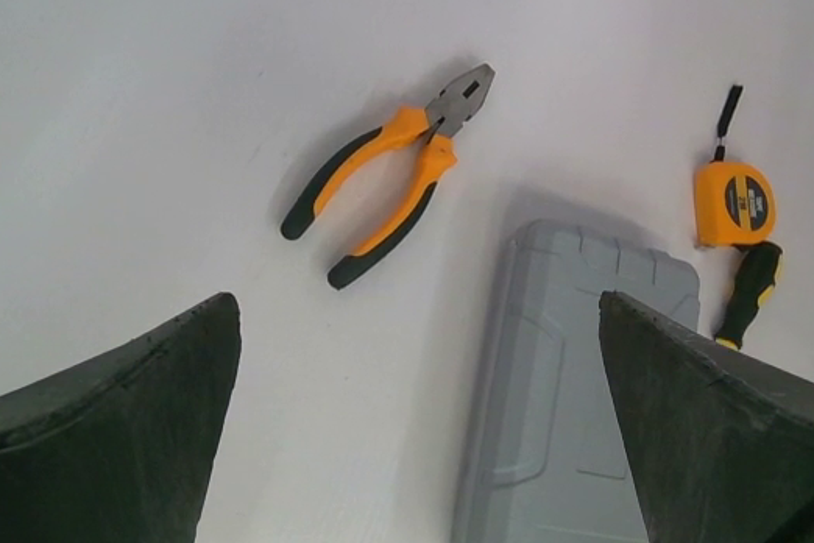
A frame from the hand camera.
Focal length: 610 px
If a tool sits on the right side of the screwdriver at (760, 269) in the camera's view and pushes it sideways, will the screwdriver at (760, 269) move away from the gripper?
Answer: No.
Which half of the frame is the better place to drop a tool that must not touch the screwdriver at (760, 269), right or left?
Answer: Left.
To centre the grey case at (549, 523), which direction would be productive to pan, left or right?
Answer: Right.
Turn the image a quarter turn anticlockwise: which of the screwdriver at (760, 269) or the pliers at (434, 125) is then nearer the left-hand edge?
Answer: The pliers.
